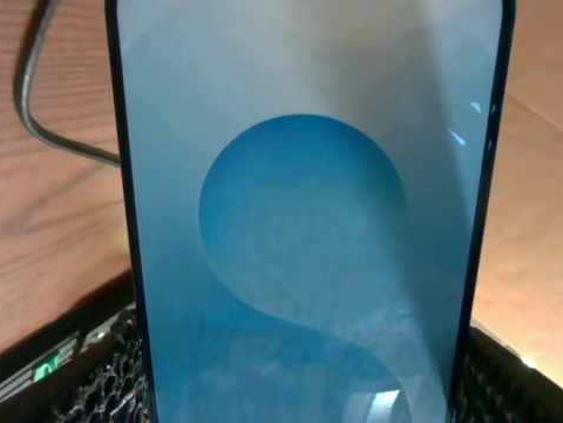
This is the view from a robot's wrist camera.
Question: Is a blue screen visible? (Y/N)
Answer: Y

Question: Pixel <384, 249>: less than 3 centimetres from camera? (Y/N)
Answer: N

